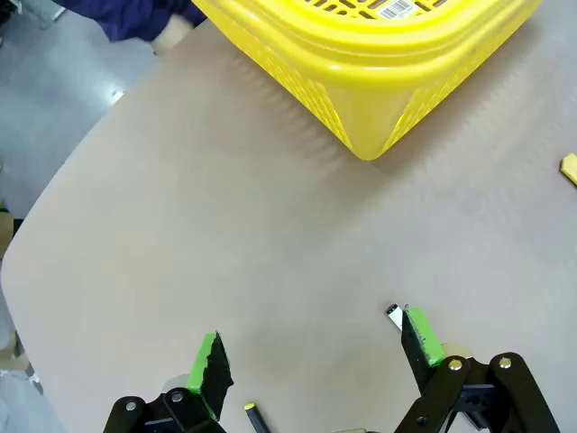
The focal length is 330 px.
The spot at (145, 283) closer than 600 millimetres to the lens? -> Yep.
How far does the spot at (98, 126) lie from the point of view of this shot? -> 314 millimetres.
How far away does the spot at (109, 191) sit from the point where this was shot? -> 297 millimetres.
Would the spot at (499, 312) be more than 100 millimetres from the camera in this shot? -> Yep.
Between the spot at (312, 106) and the spot at (169, 234), how much farther out is the latter? -> 40 millimetres.
In this picture, how far from the camera is the spot at (55, 152)? -> 1526 millimetres.
Find the real distance, not the image one, between the spot at (312, 106) and the spot at (499, 312). -> 218 millimetres.
